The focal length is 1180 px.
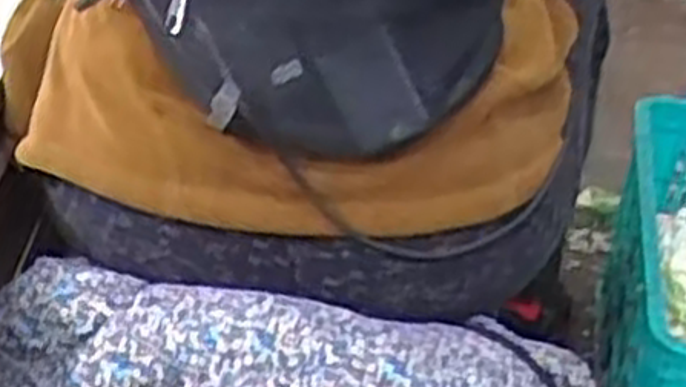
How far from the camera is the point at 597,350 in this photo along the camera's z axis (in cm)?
150.1

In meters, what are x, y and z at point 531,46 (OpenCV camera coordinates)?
(0.135, -0.105, 0.861)

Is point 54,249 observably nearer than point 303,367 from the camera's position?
No

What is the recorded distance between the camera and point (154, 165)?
0.865m

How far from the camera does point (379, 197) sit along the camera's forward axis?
834mm

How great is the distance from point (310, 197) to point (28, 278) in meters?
0.232

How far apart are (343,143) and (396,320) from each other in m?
0.151

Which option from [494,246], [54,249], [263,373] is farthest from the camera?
[54,249]

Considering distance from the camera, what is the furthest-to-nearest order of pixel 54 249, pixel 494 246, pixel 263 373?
pixel 54 249 > pixel 494 246 > pixel 263 373

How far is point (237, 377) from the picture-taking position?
30.61 inches

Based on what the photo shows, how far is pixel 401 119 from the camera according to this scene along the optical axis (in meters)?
0.779

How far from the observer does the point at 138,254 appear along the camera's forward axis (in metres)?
0.877

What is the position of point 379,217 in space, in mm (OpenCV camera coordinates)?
(26, 17, 857)

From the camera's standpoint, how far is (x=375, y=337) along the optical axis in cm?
82.4

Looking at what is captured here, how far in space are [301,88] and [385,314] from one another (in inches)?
7.66

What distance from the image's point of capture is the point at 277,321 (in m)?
0.812

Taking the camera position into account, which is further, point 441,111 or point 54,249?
point 54,249

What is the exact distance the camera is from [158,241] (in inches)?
34.07

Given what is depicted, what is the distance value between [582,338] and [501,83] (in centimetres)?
80.8

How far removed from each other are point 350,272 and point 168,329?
14.0 centimetres

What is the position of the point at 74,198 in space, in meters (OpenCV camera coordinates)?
(-0.205, 0.004, 0.893)

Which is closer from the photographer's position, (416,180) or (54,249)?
(416,180)

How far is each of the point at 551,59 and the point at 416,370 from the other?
0.257m
